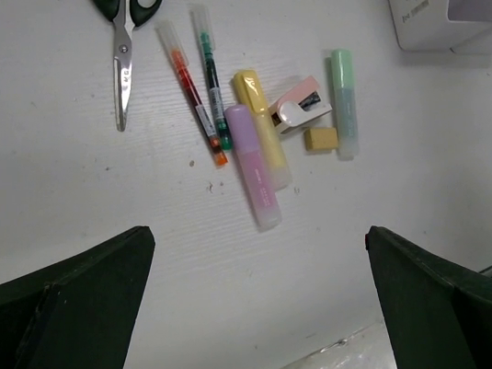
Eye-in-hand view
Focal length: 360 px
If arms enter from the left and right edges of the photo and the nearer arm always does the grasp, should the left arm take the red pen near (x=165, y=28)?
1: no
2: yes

2

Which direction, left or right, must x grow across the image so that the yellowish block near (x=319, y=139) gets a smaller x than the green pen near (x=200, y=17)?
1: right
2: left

2

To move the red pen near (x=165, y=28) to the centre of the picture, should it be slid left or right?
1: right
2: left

1

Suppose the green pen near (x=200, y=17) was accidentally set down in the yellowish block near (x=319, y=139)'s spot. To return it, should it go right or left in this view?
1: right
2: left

2

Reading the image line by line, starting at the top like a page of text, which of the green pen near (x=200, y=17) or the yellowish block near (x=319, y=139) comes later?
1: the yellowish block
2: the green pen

1

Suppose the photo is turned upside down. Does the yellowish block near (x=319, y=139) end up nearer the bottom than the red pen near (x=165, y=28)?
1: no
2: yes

1

